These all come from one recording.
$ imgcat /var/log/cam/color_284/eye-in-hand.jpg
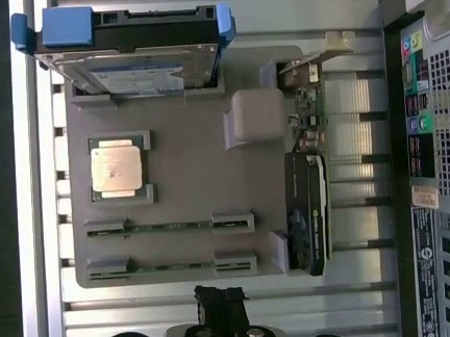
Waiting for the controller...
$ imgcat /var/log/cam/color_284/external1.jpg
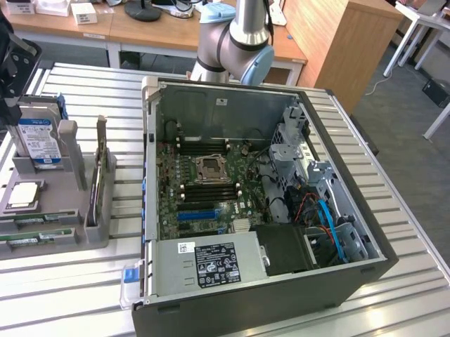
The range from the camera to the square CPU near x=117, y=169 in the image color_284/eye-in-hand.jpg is 34.9 cm.
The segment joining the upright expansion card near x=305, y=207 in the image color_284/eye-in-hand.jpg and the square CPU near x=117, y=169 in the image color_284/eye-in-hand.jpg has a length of 16.0 cm.
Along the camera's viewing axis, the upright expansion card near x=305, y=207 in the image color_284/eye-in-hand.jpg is 31.1 cm out.
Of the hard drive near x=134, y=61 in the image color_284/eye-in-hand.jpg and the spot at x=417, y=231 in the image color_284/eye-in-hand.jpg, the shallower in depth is the hard drive near x=134, y=61 in the image color_284/eye-in-hand.jpg.
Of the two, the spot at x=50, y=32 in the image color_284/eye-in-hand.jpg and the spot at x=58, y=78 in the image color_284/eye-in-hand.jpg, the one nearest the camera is the spot at x=50, y=32 in the image color_284/eye-in-hand.jpg.
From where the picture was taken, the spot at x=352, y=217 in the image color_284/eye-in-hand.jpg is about 39.1 cm away.
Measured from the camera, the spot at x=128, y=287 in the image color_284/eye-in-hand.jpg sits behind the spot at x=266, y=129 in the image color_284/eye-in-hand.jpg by 13.7 cm.
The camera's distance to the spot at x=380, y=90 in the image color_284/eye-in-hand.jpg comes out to 39.0 cm.
